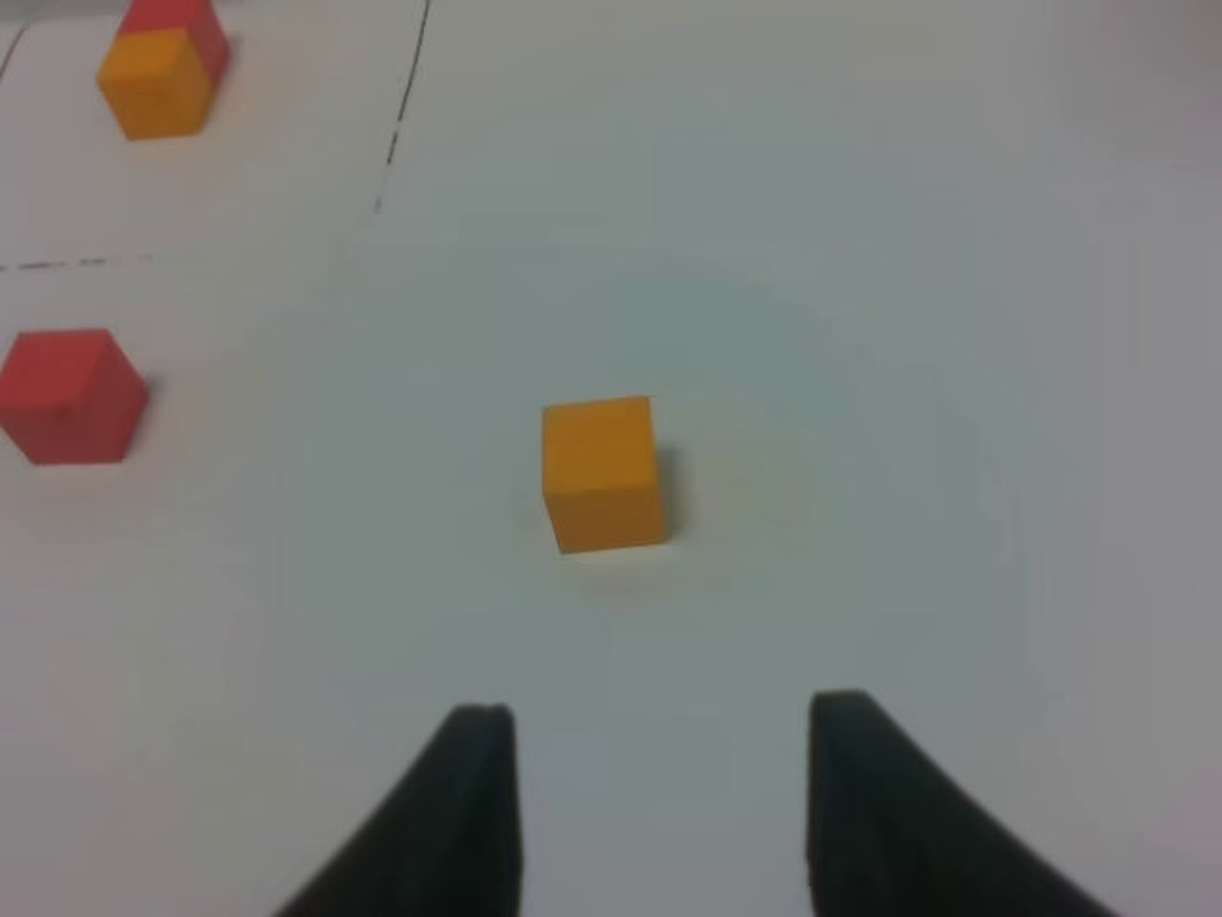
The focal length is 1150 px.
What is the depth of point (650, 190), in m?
0.547
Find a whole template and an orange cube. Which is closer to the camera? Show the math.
Whole template: at (163, 65), depth ~ 59.2 cm
Orange cube: at (606, 472), depth ~ 39.1 cm
Compare the depths: 39.1 < 59.2
Answer: orange cube
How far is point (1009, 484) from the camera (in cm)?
41.7
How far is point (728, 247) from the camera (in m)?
0.515
